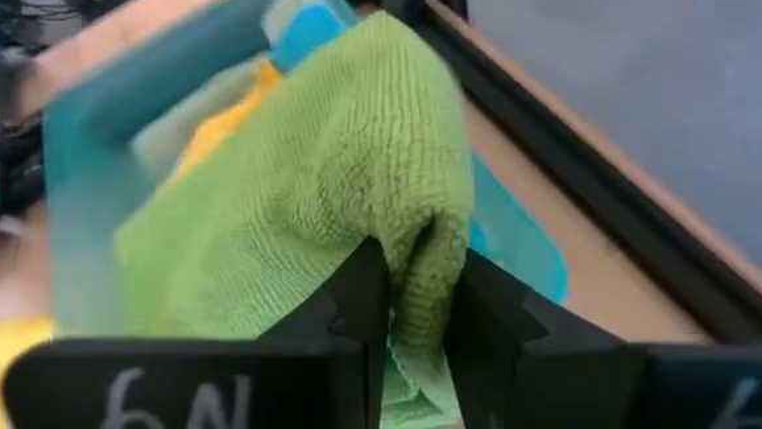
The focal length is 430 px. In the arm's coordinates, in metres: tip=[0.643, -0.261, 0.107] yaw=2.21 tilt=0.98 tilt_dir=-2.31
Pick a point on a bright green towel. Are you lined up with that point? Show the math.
Bright green towel: at (327, 180)
Going straight down, the gripper lands at: (403, 262)
Offset right in the image ≈ -0.018 m
Offset up in the image ≈ 0.022 m
Image right, in the arm's axes = (cos(yaw), sin(yaw)) = (cos(2.21), sin(2.21)) = (-0.597, 0.803)
Image up, in the arm's axes = (-sin(yaw), cos(yaw)) = (-0.803, -0.597)
Move = offset right × image right + offset up × image up = -0.018 × (-0.597, 0.803) + 0.022 × (-0.803, -0.597) = (-0.007, -0.028) m
Target = tip + move = (0.643, -0.261) + (-0.007, -0.028) = (0.636, -0.289) m
Distance to move = √((-0.007)² + (-0.028)²) = 0.029 m
Lined up (within 0.02 m)? 0.029 ≥ 0.02, so no
